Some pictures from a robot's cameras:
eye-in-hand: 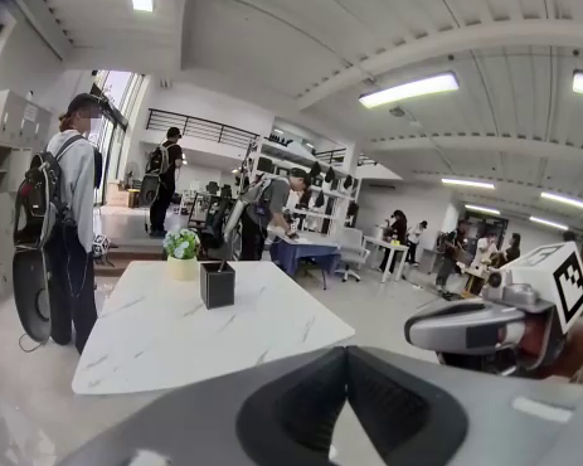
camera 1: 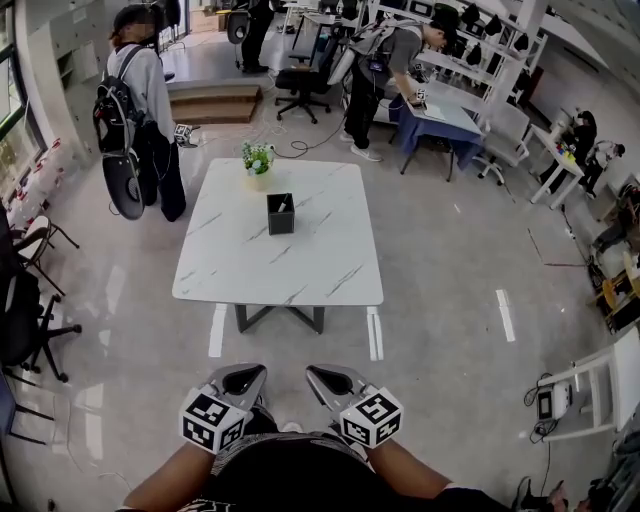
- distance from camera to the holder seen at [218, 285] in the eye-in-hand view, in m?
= 0.55
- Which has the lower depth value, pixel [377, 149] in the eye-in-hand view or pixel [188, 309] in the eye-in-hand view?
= pixel [188, 309] in the eye-in-hand view
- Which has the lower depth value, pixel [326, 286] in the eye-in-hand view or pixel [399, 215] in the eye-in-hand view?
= pixel [326, 286] in the eye-in-hand view
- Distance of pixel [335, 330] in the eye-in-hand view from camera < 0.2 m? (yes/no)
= No
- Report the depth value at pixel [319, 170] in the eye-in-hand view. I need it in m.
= 2.99
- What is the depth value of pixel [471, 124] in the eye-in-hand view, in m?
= 1.82
